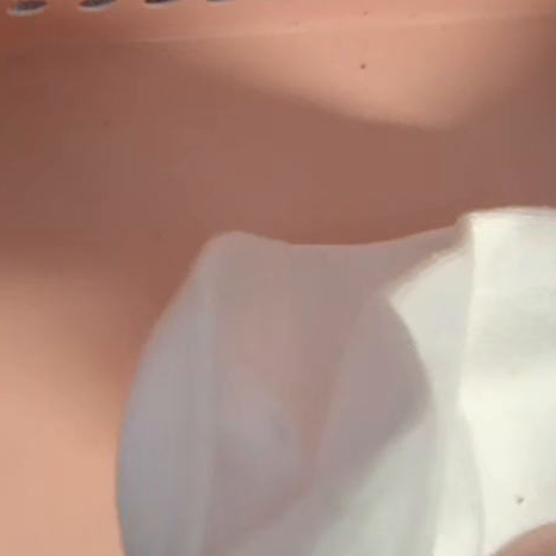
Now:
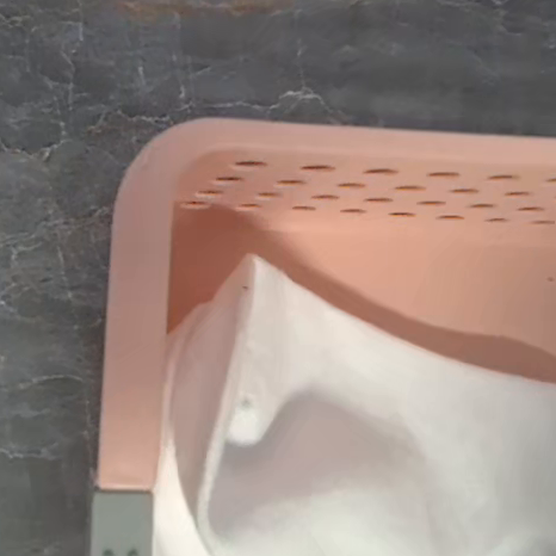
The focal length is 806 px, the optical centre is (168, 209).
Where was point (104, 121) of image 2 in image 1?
out of view
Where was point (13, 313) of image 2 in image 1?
out of view
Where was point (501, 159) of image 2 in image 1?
out of view
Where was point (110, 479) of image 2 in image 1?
out of view
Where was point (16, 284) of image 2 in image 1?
out of view
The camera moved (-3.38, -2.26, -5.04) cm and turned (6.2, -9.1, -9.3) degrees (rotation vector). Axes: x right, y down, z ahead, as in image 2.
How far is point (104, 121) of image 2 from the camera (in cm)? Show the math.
Same point in image 1: out of view, so can't triangulate
Depth by eye ≈ 23.7 cm
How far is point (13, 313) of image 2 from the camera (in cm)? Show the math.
Same point in image 1: out of view, so can't triangulate
Depth by eye ≈ 22.6 cm
